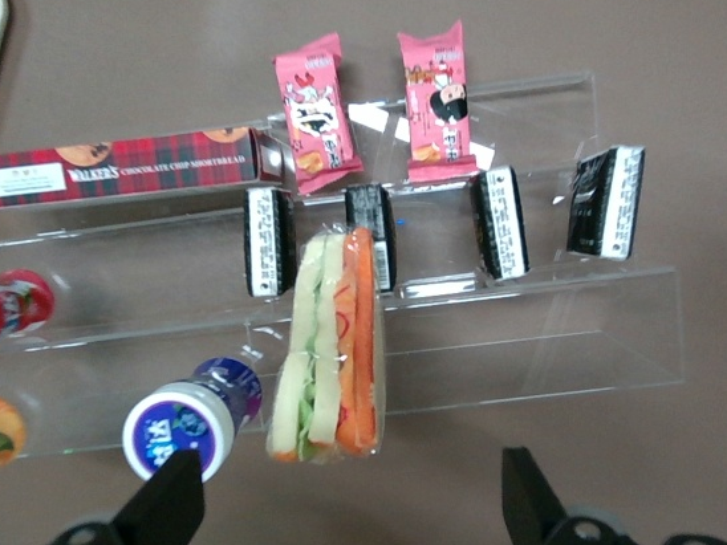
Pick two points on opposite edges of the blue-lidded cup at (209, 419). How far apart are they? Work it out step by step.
Physical size ≈ 9.0 cm
Edge pixels: (130, 465), (260, 390)
Size in the image = sqrt((260 - 130)^2 + (465 - 390)^2) = 150 px
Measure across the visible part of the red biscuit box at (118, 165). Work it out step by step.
Physical size ≈ 3.8 cm
Edge pixels: (116, 142), (121, 193)
Size in the image = sqrt((121 - 116)^2 + (193 - 142)^2) = 51 px
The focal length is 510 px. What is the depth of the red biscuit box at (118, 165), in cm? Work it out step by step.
Depth = focal length * physical size / size in the image = 510 * 3.8 / 51 = 38.0 cm
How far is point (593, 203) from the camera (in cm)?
34.8
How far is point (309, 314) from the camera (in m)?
0.295
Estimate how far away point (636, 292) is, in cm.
48.6
